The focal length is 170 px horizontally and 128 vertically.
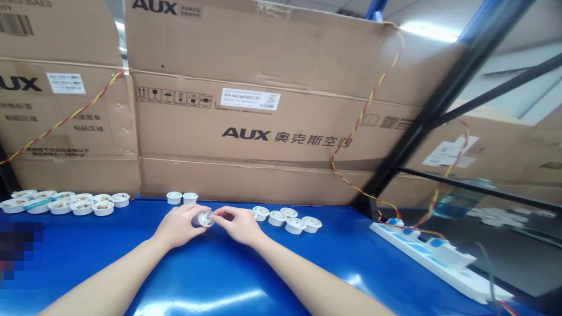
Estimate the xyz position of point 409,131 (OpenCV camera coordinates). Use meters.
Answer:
(0.346, -0.093, 0.713)

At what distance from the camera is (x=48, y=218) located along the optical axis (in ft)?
0.734

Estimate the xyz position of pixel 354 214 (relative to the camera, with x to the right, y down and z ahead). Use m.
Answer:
(0.254, 0.283, 0.769)

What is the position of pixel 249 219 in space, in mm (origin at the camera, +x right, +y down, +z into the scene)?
(-59, 167, 343)

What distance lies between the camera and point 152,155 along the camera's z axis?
1.335 feet

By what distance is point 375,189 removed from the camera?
2.570 ft

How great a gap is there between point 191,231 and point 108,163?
34.2cm

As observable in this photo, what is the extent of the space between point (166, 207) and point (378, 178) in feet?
2.411

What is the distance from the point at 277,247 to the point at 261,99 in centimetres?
43.7

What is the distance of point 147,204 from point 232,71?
528 mm

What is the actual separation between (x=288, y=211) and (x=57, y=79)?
71.0 centimetres

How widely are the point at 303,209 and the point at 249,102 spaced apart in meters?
0.513

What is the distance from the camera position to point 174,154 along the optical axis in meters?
0.429

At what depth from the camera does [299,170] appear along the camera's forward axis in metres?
0.607

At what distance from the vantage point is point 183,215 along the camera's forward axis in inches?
11.30

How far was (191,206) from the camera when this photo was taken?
0.324 meters

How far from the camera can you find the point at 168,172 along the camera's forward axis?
43.6 centimetres

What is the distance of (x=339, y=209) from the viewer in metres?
0.753

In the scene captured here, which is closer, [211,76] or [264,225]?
[211,76]
